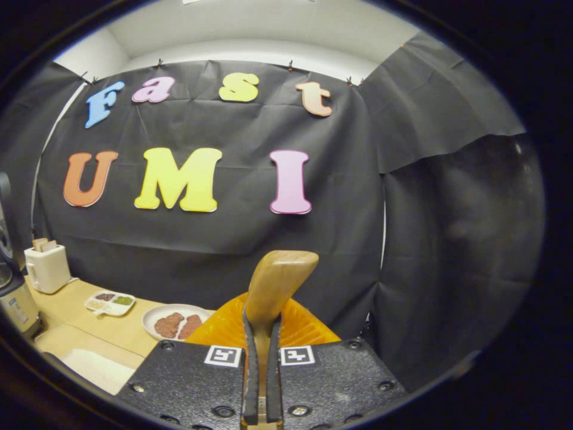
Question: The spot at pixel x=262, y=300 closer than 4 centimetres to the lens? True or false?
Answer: False

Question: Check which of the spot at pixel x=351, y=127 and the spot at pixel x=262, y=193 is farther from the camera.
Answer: The spot at pixel x=351, y=127

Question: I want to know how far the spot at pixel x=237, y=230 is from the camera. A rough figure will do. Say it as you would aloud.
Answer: Seventy-one centimetres

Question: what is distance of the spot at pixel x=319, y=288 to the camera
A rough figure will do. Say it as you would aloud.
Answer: Seventy-four centimetres

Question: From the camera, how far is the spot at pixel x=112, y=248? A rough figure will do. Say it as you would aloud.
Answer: Fifty-two centimetres

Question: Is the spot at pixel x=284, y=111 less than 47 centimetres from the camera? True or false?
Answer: False

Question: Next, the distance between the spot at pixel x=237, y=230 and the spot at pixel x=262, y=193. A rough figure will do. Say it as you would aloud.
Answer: Nineteen centimetres

